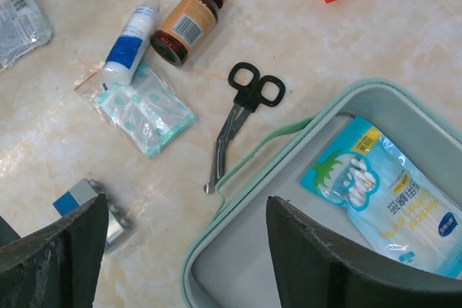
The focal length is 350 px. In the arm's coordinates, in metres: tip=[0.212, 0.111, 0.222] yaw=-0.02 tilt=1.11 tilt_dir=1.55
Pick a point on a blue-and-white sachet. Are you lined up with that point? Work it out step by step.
Blue-and-white sachet: at (392, 203)
Spot straight below the gripper: (188, 226)
Gap right in the picture ≈ 0.192 m
Gap up in the picture ≈ 0.020 m
Picture right, in the arm's axes = (cos(yaw), sin(yaw)) = (cos(-0.02), sin(-0.02)) = (1.000, -0.020)
Picture up, in the arm's axes = (-sin(yaw), cos(yaw)) = (0.020, 1.000)
Move = gap right * picture right + gap up * picture up = 0.192 * (1.000, -0.020) + 0.020 * (0.020, 1.000) = (0.192, 0.016) m
New position = tip + move = (0.212, 0.111) + (0.192, 0.016) = (0.404, 0.127) m
Length of the move = sqrt(0.192^2 + 0.016^2) = 0.193 m
Lined up (within 0.02 m)? 0.193 >= 0.02, so no
